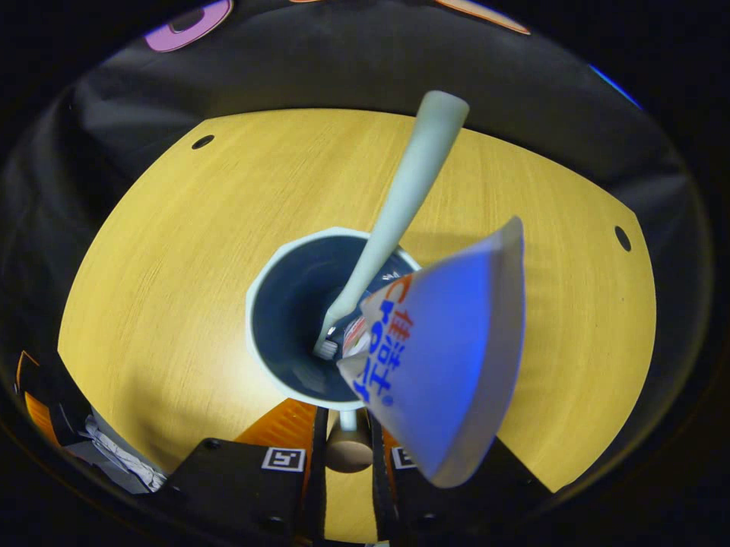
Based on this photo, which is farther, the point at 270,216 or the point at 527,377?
the point at 270,216

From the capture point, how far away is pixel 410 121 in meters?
0.312

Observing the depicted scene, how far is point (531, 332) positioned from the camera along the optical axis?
0.177m

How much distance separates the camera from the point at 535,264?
20.5 centimetres

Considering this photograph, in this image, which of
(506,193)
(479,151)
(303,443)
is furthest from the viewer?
(479,151)

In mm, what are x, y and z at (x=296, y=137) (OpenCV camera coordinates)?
(-97, -233, 299)

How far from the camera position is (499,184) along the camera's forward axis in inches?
9.86

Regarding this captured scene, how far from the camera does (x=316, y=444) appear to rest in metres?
0.071

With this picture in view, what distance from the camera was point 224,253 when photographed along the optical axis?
218mm

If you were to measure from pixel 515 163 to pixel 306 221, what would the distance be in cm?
31.3

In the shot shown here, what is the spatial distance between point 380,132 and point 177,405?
1.496 feet

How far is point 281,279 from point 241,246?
0.146m

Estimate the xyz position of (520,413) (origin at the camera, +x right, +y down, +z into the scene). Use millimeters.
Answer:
(141, 137, 146)

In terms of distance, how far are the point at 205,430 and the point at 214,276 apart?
0.176 metres

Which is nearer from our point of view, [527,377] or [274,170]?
[527,377]

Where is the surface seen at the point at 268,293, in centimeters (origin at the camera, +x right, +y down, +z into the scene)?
(-4.3, 1.0, 10.3)

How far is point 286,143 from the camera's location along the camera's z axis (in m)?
0.294

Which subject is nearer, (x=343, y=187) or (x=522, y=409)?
(x=522, y=409)

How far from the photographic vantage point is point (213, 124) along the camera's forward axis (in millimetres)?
364

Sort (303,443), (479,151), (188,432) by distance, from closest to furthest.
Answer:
(303,443) < (188,432) < (479,151)

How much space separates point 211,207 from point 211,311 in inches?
6.01

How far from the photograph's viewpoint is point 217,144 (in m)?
0.317

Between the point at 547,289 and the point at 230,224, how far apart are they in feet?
1.128
